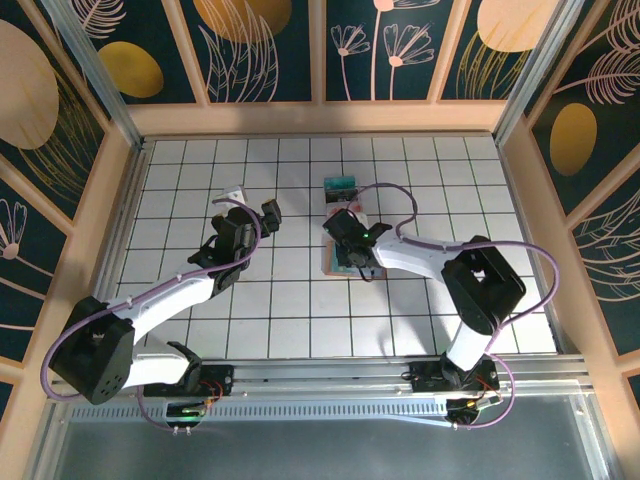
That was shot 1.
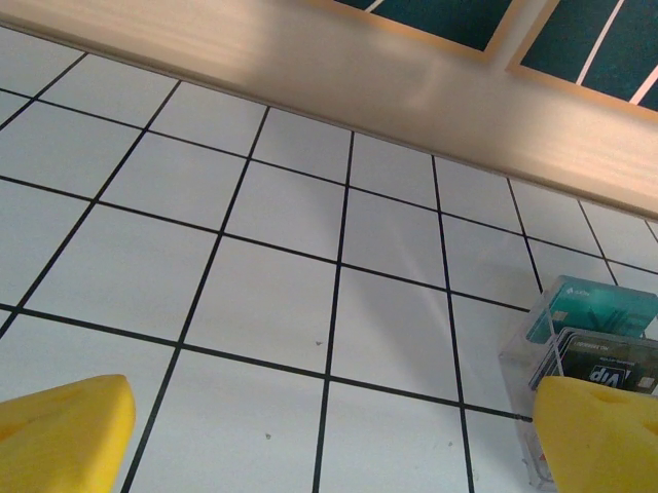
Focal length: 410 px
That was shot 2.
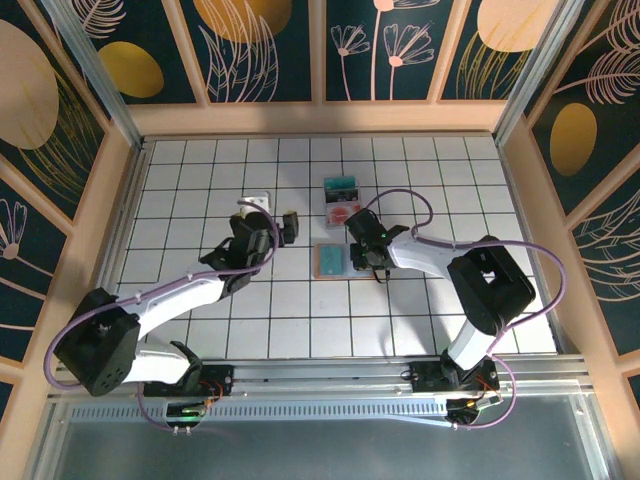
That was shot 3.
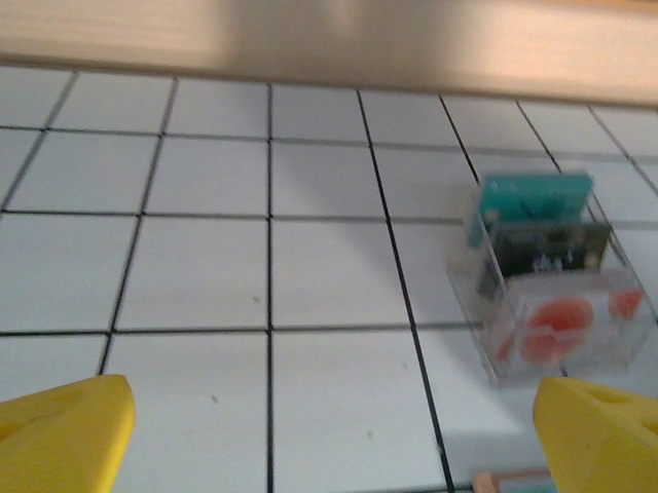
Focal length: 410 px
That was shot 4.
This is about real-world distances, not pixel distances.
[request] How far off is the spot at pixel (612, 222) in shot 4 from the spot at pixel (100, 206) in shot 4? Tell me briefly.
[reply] Estimated: 452 millimeters.
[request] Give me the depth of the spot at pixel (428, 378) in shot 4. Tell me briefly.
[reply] Estimated at 263 millimeters.
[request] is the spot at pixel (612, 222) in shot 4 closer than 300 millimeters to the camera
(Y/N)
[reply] N.
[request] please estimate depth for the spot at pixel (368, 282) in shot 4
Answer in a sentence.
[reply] I'd say 304 millimeters.
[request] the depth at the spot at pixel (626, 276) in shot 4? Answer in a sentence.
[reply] It's about 263 millimeters away.
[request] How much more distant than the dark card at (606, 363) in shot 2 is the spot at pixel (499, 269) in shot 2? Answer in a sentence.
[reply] Depth difference is 111 millimeters.
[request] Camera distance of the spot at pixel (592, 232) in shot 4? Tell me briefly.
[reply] Around 276 millimeters.
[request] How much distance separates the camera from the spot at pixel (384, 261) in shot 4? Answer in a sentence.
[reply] I'd say 318 millimeters.
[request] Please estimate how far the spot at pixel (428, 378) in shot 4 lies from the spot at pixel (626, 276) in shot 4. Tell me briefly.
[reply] About 146 millimeters apart.
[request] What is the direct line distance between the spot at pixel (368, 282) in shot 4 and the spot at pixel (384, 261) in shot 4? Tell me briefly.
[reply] Somewhere around 25 millimeters.
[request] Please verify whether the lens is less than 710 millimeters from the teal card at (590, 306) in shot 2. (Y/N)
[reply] Y.
